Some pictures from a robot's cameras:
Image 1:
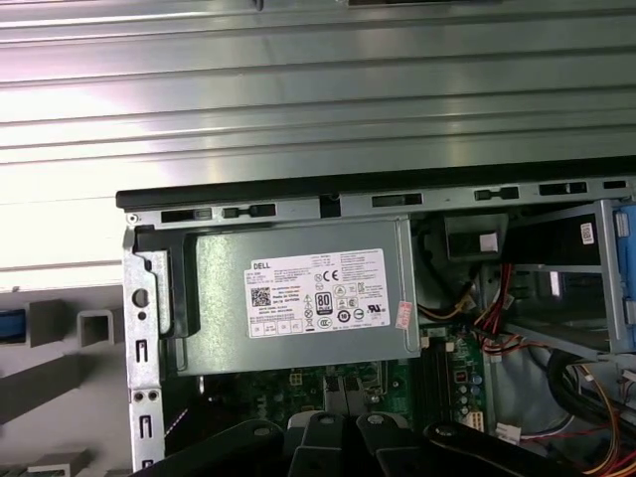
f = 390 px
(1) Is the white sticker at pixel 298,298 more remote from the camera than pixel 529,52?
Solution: no
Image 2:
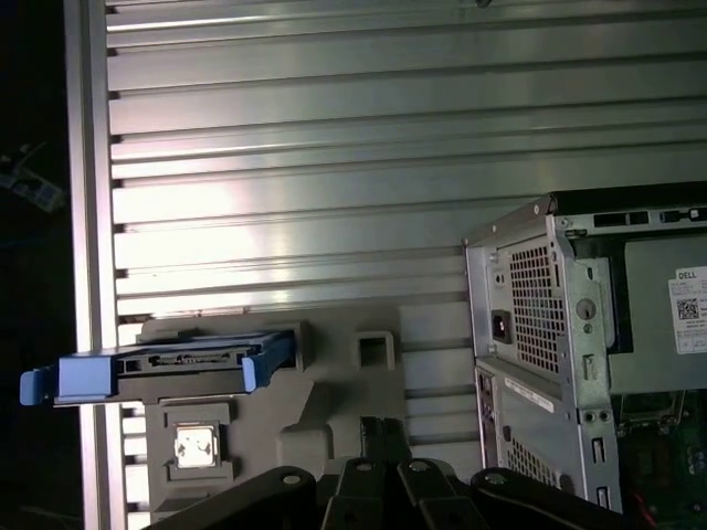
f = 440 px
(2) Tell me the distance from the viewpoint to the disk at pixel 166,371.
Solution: 218 millimeters
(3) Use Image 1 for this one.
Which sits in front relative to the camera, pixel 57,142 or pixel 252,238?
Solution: pixel 252,238
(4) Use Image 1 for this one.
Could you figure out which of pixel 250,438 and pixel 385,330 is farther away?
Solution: pixel 385,330
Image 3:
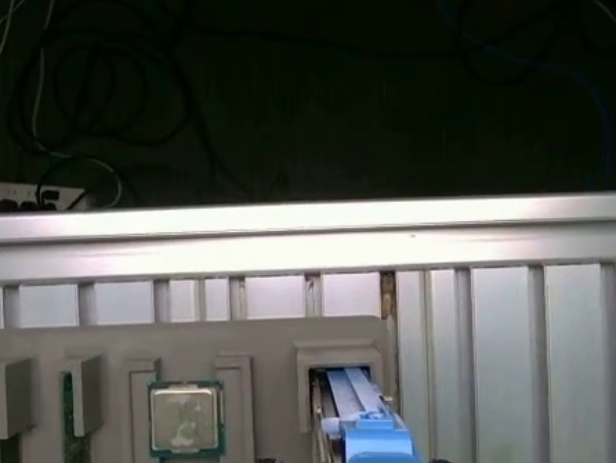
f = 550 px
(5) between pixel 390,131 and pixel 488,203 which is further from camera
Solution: pixel 390,131
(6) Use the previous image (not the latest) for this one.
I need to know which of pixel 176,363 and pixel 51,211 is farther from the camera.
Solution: pixel 51,211
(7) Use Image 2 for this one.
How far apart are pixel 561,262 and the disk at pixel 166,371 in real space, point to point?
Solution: 200 millimeters
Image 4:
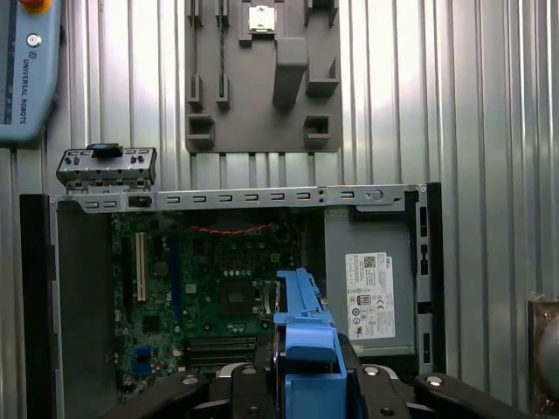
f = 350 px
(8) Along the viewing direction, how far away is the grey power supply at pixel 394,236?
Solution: 310 millimeters
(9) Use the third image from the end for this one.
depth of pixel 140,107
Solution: 382 millimeters
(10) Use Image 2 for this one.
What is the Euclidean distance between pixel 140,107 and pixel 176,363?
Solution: 270 millimeters
